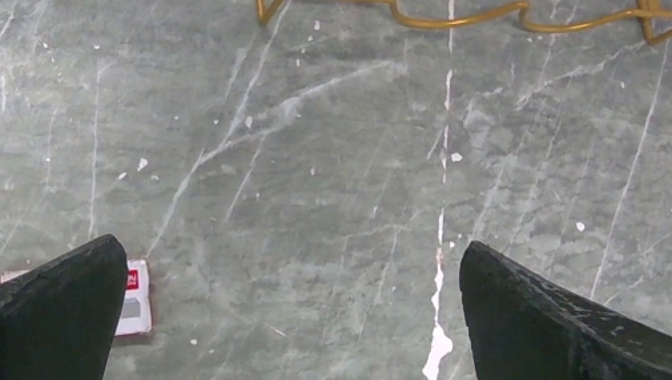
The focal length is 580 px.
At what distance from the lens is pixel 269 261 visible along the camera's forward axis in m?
0.332

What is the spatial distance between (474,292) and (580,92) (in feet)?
1.189

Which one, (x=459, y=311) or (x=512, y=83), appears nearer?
(x=459, y=311)

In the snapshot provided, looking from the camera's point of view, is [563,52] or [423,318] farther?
[563,52]

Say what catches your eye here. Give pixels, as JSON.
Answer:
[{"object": "small card", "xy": [133, 300]}]

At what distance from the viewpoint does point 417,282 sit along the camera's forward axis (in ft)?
1.198

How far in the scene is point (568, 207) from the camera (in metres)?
0.422

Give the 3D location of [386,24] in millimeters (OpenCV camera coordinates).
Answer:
(34, -113, 393)

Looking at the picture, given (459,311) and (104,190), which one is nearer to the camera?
(104,190)

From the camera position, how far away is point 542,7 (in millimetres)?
449

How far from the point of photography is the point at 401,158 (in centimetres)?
37.7

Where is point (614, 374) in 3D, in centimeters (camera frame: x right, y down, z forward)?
(3.6, 2.4, 7.5)

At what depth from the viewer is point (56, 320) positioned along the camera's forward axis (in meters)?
0.108

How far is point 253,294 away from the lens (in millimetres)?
325

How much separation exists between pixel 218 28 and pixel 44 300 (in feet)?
0.889

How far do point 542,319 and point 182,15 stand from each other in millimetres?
300

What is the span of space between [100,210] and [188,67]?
0.098 metres

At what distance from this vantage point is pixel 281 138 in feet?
1.143
